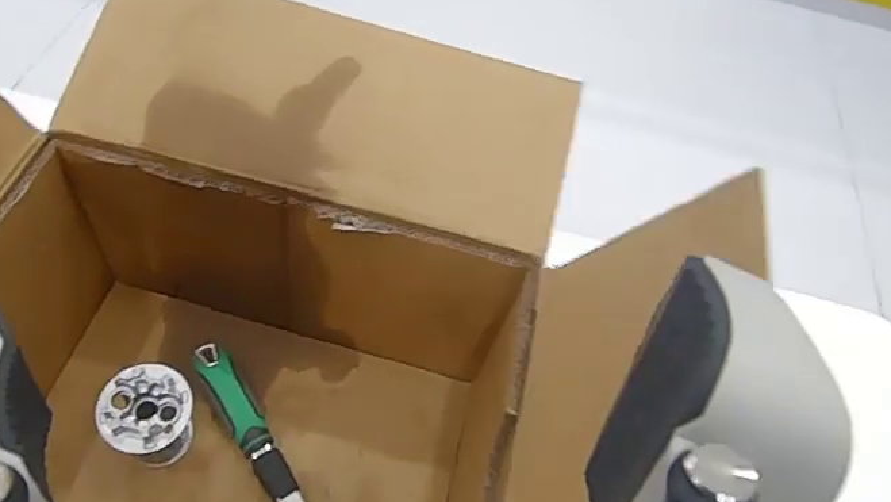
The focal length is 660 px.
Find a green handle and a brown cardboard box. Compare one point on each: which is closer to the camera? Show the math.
Green handle: pixel (230, 398), depth ≈ 43.5 cm
Brown cardboard box: pixel (321, 194), depth ≈ 36.9 cm
Depths: 36.9 < 43.5
Answer: brown cardboard box
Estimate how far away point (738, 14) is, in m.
1.808
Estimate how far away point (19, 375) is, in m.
0.100
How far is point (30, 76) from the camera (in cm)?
144.0
